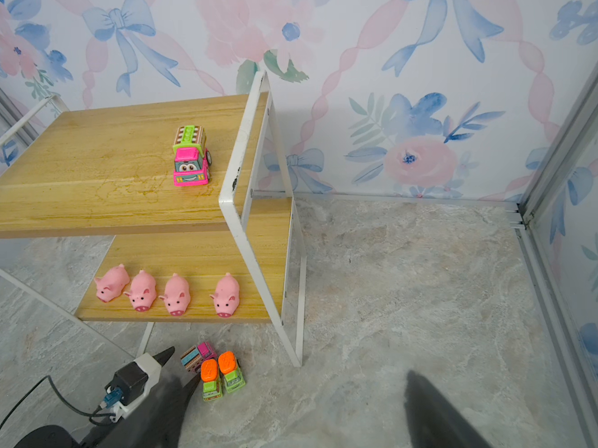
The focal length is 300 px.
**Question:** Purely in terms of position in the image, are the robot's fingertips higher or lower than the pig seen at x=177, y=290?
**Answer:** lower

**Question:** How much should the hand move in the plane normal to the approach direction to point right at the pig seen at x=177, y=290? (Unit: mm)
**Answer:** left by 145 mm; down by 166 mm

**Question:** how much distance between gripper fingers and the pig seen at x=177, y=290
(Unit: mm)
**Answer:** 331 mm

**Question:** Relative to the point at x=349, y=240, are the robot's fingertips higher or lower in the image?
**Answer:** lower

